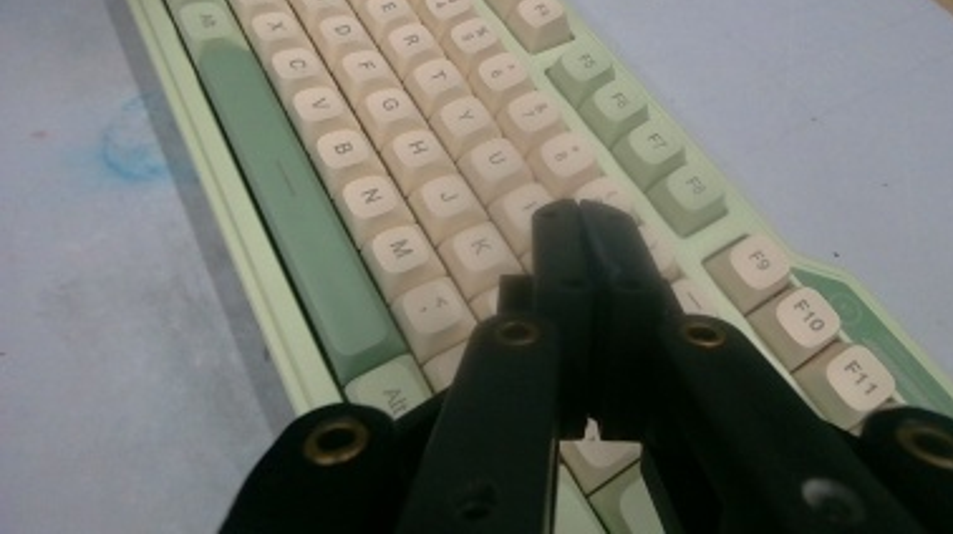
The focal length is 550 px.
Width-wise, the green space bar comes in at 2 cm.
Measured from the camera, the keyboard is 17 cm away.
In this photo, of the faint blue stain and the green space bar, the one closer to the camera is the green space bar.
